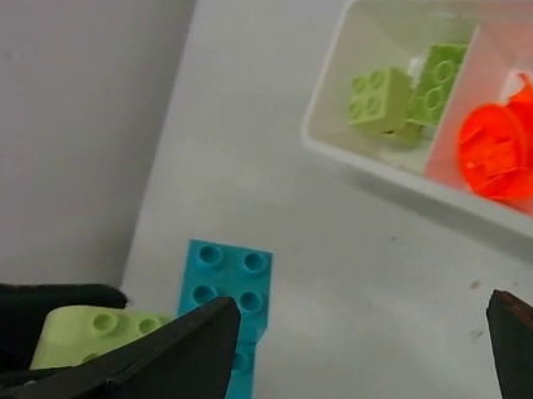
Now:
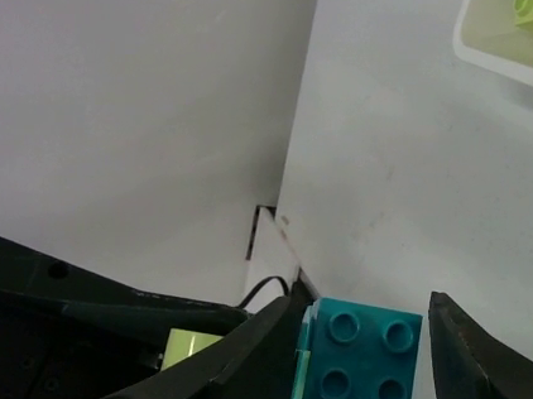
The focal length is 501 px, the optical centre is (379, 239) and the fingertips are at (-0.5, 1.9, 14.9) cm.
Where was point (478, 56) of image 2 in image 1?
[321, 146]
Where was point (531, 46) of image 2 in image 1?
[362, 142]
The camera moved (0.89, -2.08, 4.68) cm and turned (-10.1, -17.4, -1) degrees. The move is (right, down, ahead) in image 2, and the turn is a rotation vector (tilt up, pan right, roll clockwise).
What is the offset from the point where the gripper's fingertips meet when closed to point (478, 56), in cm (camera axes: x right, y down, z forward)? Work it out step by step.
In image 1: (321, 146)
Lens distortion: small
With the camera's turn undone = (321, 146) rotated by (10.1, 17.4, 1) degrees = (478, 48)
Shift in y = 48 - 56 = -8 px, too small to triangulate
Depth ≈ 22.6 cm
Right of the camera = (x - centre x) · depth / focal length = (478 - 379) · 22.6 / 501 = 4.5 cm
Down from the camera = (y - centre y) · depth / focal length = (56 - 239) · 22.6 / 501 = -8.3 cm
From the fingertips = (right, down, depth) - fingertips = (4.5, -8.3, 22.6) - (-0.5, 1.9, 14.9) = (5.0, -10.2, 7.7) cm
Would closing now pinch that exact spot? no
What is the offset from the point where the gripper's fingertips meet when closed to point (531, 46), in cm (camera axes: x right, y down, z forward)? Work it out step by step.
In image 1: (362, 142)
Lens distortion: small
With the camera's turn undone = (362, 142) rotated by (10.1, 17.4, 1) degrees = (524, 41)
Shift in x = 524 - 531 = -7 px, too small to triangulate
Depth ≈ 25.5 cm
Right of the camera ≈ 7.8 cm
Down from the camera ≈ -10.0 cm
From the fingertips = (right, down, depth) - fingertips = (7.8, -10.0, 25.5) - (-0.5, 1.9, 14.9) = (8.3, -11.9, 10.6) cm
Would closing now pinch that exact spot? no
